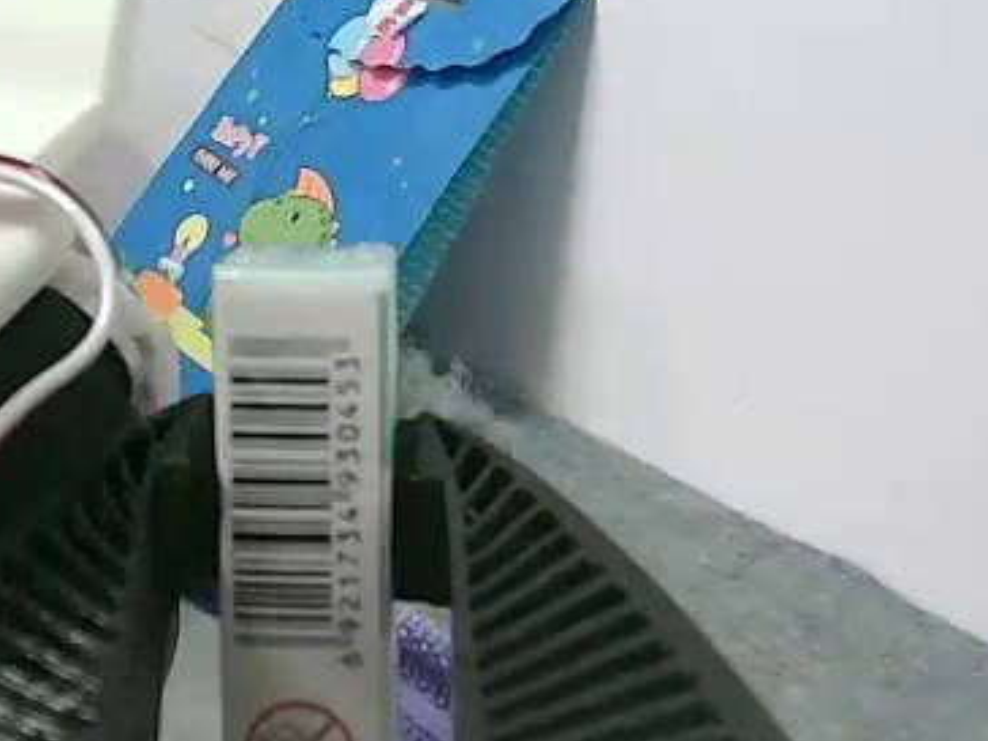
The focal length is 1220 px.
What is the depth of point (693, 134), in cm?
52.9
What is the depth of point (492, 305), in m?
0.641
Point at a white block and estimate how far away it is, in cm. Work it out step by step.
Location: (302, 631)
Edge pixels: (221, 550), (392, 546)
Apparent span = sqrt((392 - 221)**2 + (550 - 546)**2) = 171 px
Physical span ~ 1.7 cm
Depth = focal length * physical span / apparent span = 1220 * 1.7 / 171 = 12.1 cm
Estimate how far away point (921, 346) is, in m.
0.468
